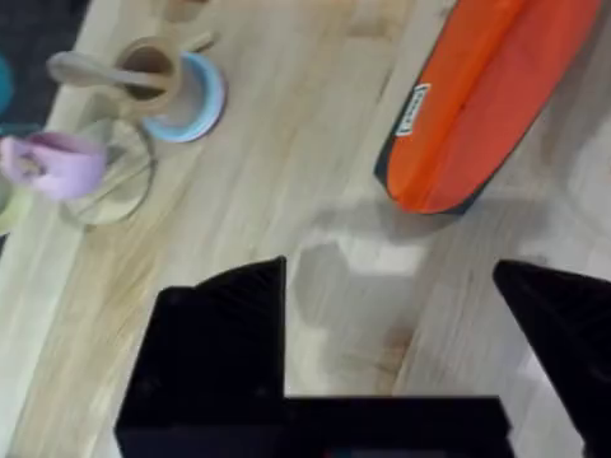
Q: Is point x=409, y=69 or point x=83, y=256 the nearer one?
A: point x=409, y=69
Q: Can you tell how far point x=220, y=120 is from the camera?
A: 41.6 centimetres
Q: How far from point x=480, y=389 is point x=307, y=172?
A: 21.5 centimetres
